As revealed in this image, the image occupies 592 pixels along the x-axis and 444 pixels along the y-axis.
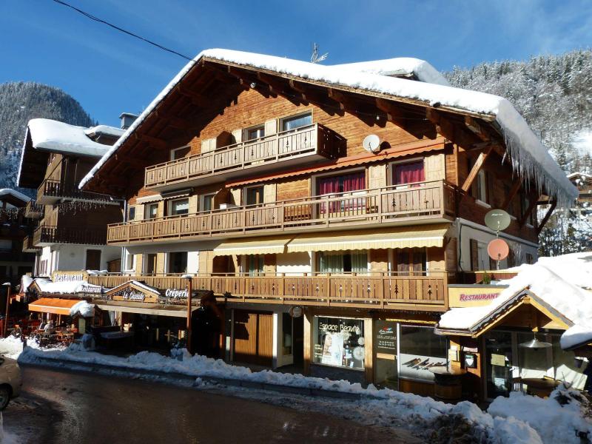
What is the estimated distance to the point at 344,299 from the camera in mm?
16188

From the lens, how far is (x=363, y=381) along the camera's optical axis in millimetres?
16562

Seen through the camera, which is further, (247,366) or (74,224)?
(74,224)

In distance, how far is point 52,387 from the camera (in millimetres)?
14969

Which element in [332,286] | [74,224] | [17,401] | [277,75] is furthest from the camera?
[74,224]

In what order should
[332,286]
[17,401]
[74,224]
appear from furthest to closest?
[74,224] > [332,286] > [17,401]

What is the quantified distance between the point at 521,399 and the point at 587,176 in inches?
1276

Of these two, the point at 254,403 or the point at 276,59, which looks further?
the point at 276,59

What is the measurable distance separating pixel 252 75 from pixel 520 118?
482 inches

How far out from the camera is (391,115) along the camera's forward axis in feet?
57.0

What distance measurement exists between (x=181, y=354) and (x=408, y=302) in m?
9.64

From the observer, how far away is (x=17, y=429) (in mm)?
10172

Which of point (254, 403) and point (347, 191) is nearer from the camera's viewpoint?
point (254, 403)

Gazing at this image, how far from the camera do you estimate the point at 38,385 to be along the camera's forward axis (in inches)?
602

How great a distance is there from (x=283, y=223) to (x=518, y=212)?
12731mm

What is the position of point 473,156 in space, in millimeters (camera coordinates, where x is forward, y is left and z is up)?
(17250, -6708, 2479)

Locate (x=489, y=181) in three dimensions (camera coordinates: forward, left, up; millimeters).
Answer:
(19766, -8392, 1749)

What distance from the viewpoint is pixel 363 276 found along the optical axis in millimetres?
15969

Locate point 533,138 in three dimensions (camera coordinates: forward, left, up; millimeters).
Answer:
(17219, -8988, 3145)

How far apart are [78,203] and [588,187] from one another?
41.4m

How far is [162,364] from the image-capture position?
17.8 meters

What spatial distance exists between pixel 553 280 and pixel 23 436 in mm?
13740

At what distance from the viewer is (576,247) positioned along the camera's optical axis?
33062 millimetres
